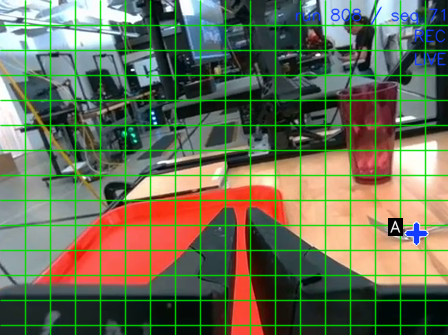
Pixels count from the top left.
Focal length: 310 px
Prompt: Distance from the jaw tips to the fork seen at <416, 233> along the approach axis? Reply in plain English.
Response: The approach-axis offset between the TCP and the fork seen at <416, 233> is 235 millimetres.

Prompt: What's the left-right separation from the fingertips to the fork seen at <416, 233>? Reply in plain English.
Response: I need to move sideways to line up with the fork seen at <416, 233>, and the move is 243 millimetres to the right.

